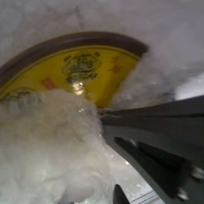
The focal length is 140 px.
The left-right offset of the yellow dinner plate @ (89,78) with respect to the end effector is 0.5 centimeters left.
Looking through the wrist camera, the vertical separation between the gripper's forward line and the yellow dinner plate @ (89,78) is 6.7 centimeters up.
Projected onto the approach axis, the distance from the fingertips to the yellow dinner plate @ (89,78) comes to 3.0 centimeters.
